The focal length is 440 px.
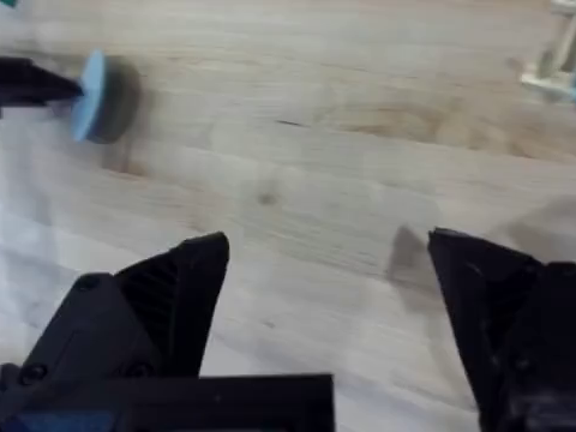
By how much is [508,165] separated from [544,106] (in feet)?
0.19

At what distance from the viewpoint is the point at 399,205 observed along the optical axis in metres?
0.41

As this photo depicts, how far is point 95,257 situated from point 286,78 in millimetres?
328

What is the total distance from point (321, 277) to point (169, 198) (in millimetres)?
208

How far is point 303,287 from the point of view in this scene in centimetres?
44.7

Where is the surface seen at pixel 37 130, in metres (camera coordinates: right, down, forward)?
(-0.339, -0.117, 0.628)

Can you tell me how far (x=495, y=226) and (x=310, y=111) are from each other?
21.2 cm

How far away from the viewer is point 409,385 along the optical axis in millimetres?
395

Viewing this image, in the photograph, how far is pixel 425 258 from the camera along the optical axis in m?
0.39

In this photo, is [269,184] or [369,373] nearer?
[369,373]

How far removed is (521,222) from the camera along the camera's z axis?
35.9 cm

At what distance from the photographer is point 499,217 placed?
0.37 m

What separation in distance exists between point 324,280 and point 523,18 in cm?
30.0

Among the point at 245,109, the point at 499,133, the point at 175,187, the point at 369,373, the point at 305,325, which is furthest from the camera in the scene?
the point at 175,187

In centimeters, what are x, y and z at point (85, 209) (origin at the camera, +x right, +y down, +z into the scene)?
(-25.6, -0.9, 58.3)

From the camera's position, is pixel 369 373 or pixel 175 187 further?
pixel 175 187

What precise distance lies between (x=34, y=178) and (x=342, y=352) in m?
0.48

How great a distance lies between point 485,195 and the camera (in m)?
0.37

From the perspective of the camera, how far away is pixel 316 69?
449mm

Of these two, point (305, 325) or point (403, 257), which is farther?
point (305, 325)

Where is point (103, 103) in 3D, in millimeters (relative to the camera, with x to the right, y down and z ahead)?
(-231, -142, 575)

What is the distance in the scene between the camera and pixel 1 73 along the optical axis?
20.31 inches

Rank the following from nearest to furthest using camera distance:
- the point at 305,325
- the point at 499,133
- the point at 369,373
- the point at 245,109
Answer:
the point at 499,133 < the point at 369,373 < the point at 305,325 < the point at 245,109
